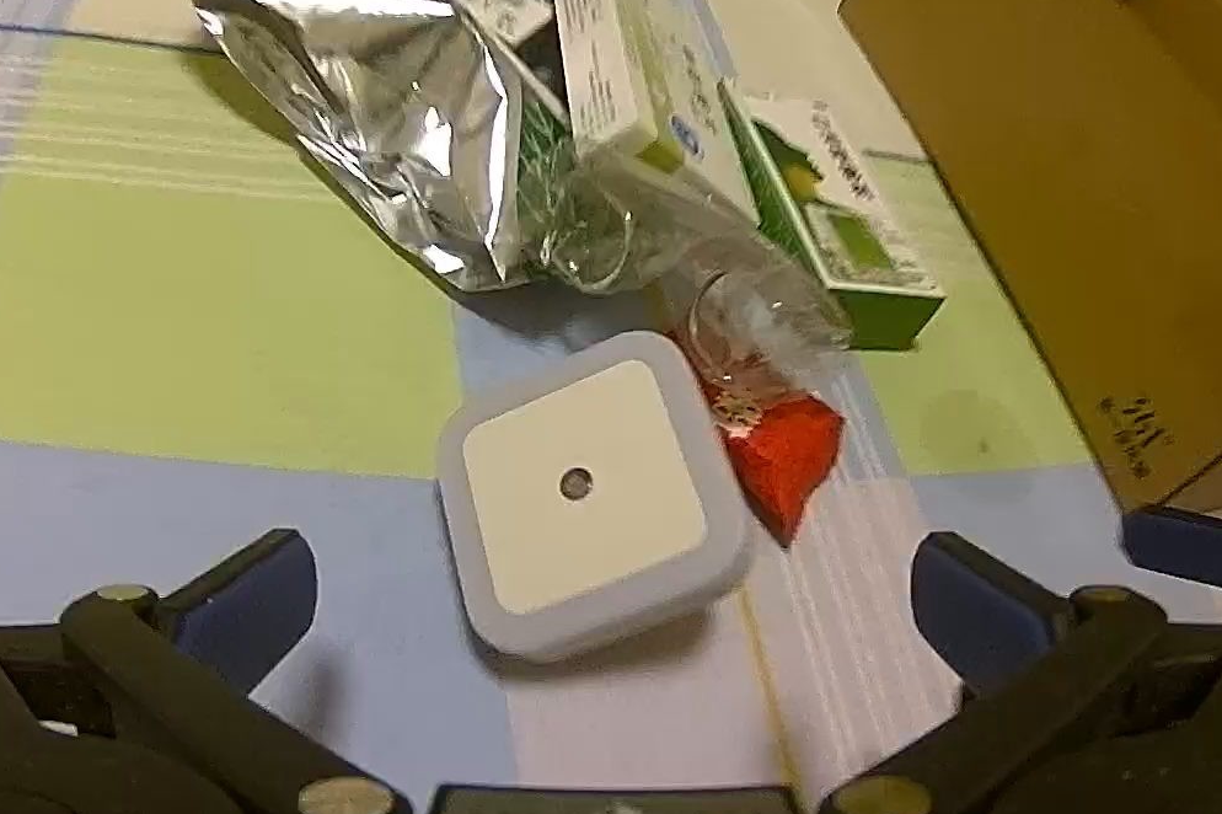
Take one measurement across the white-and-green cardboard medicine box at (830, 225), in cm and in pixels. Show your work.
Physical size ≈ 11.6 cm
Edges: (754, 97), (904, 349)
Size in pixels = √((904 - 754)² + (349 - 97)²) = 293 px
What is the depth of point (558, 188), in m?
0.257
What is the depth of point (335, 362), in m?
0.248
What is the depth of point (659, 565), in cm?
18.8
